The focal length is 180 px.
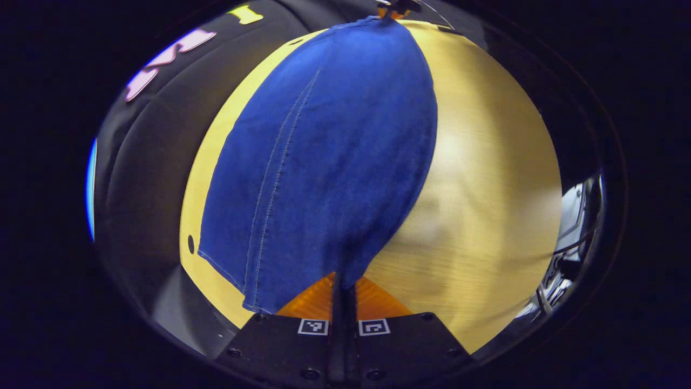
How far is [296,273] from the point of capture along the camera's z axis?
6.39 inches

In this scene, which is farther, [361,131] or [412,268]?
[361,131]

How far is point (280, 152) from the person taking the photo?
19.7 centimetres

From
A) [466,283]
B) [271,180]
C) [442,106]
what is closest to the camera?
[466,283]

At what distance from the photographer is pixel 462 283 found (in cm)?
11.1

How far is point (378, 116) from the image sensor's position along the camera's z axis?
0.536 feet

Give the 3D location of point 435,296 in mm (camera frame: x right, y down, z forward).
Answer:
(83, 104, 118)

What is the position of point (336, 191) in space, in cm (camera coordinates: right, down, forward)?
(-0.8, -0.6, 16.6)

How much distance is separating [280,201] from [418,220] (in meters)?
0.145

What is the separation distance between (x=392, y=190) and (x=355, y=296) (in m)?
0.103

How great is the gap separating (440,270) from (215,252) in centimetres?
30.9

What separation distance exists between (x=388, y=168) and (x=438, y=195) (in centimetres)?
5.4

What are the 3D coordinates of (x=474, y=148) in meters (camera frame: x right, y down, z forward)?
(0.126, -0.054, 0.127)

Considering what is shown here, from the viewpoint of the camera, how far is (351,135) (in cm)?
17.0

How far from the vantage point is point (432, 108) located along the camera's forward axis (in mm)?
147

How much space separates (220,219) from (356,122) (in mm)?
248

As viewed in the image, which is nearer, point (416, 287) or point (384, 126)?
point (416, 287)

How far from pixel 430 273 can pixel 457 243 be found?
3.8 cm

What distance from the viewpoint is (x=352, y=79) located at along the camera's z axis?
0.597 ft

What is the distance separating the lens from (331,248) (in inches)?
6.14

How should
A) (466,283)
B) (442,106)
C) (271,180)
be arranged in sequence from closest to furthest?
(466,283) < (442,106) < (271,180)

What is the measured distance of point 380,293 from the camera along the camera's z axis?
99 millimetres
